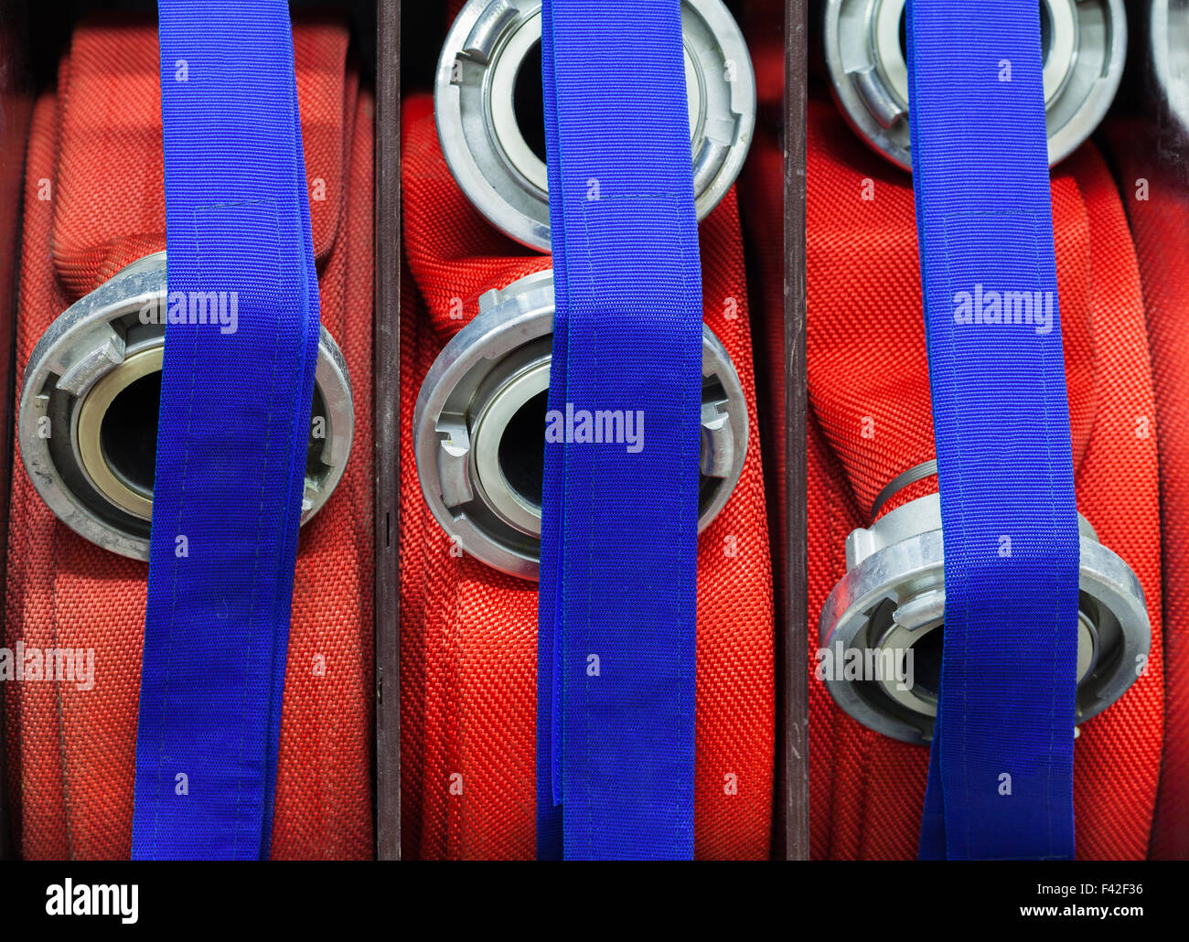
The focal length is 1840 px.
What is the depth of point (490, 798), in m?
0.603
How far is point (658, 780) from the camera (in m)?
0.575
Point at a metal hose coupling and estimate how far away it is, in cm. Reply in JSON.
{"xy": [123, 410], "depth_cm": 59.4}
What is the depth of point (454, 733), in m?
0.602
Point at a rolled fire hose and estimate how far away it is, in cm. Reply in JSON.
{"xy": [902, 440], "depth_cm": 61.3}
